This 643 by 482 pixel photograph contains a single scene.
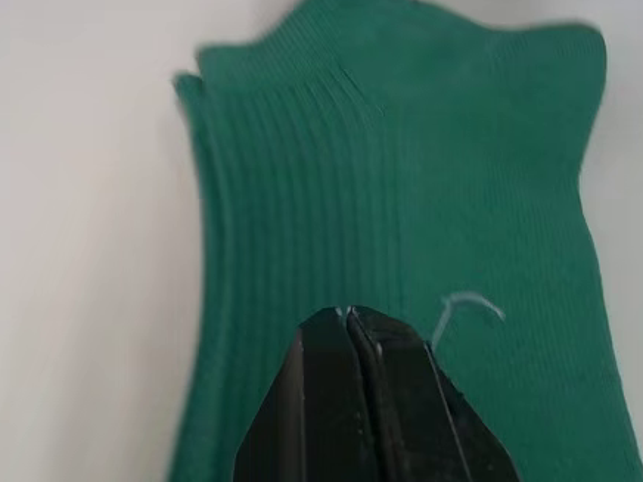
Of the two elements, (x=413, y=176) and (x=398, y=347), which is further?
(x=413, y=176)

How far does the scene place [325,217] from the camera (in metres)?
0.126

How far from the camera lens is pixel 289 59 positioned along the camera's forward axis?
0.145 meters

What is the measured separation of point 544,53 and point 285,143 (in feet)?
0.263

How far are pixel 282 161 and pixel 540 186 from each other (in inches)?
2.39

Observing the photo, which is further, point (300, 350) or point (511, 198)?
point (511, 198)

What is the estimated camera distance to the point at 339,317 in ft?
0.282

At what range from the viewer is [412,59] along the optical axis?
151 millimetres

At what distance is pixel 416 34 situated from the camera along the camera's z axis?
6.11 inches

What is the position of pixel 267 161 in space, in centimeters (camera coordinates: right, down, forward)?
(-1.2, -1.8, 13.1)

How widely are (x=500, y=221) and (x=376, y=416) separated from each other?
7.7 centimetres

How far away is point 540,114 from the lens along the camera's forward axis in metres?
0.151

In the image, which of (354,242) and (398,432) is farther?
(354,242)

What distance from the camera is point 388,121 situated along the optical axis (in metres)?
0.139

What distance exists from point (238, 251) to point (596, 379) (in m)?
0.077

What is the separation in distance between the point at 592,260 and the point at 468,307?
3.8 cm

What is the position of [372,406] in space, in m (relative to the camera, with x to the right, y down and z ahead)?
(0.006, 0.019, 0.066)

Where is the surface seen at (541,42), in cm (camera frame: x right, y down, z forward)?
(6.0, -5.5, 16.4)

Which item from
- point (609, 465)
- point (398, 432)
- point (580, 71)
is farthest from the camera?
point (580, 71)

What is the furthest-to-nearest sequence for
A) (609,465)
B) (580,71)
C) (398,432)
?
(580,71) > (609,465) > (398,432)

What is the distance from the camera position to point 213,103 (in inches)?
5.41

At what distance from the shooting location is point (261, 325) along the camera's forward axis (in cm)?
11.1

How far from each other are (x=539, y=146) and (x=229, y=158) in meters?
0.075
